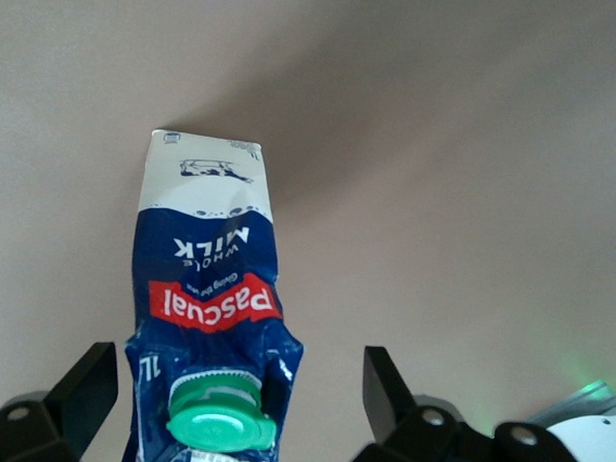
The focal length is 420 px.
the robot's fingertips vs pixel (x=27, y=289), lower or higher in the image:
lower
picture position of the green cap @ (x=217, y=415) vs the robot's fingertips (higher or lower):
lower
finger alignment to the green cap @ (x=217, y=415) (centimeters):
0.6 to the left, then 0.1 down
